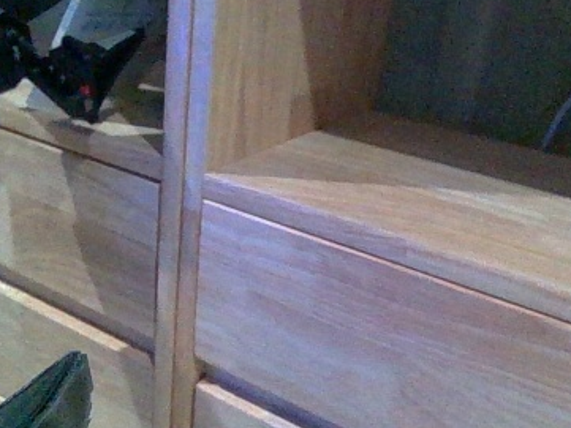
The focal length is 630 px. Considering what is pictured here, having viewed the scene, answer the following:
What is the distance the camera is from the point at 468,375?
1.189 ft

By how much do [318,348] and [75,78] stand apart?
0.250 m

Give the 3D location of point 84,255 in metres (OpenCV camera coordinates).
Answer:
(-0.163, 0.034, 0.512)

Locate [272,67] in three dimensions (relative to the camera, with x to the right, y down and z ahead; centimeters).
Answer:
(-0.9, -10.7, 46.4)

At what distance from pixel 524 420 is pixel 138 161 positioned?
30.4 centimetres

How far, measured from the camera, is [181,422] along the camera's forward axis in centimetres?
50.9

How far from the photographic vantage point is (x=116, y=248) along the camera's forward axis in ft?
1.604

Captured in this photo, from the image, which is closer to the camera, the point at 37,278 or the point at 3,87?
the point at 3,87

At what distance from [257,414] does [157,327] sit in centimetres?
10.2

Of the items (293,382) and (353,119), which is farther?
(353,119)

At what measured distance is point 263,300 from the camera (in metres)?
0.426

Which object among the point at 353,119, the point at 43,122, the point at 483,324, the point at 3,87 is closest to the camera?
the point at 483,324

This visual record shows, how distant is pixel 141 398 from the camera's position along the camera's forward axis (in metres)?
0.529

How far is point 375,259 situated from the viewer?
0.374 meters

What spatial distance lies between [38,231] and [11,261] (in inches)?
2.26

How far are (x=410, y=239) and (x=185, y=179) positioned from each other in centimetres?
16.1

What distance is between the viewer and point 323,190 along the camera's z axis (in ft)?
1.389

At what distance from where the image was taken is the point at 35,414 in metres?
0.081

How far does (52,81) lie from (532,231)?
0.336m

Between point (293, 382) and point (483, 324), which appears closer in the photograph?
point (483, 324)

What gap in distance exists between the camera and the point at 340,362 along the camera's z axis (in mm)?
408

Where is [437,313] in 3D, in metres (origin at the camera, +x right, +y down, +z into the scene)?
(0.088, 0.058, 0.361)

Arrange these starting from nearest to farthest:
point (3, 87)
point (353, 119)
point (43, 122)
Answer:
point (3, 87) < point (43, 122) < point (353, 119)
